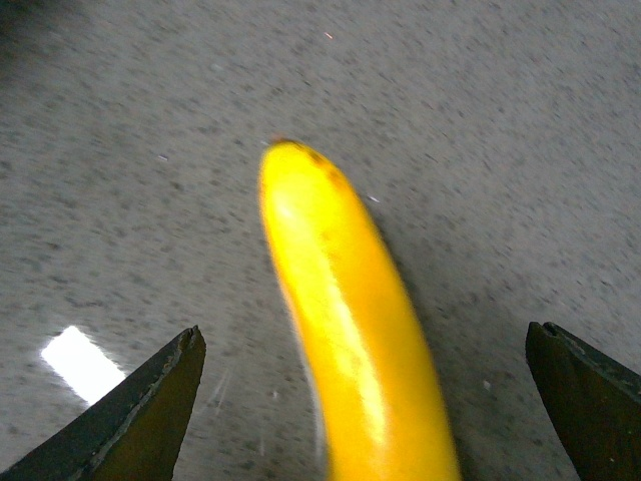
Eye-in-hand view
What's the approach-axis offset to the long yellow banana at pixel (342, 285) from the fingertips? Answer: 0.020 m.
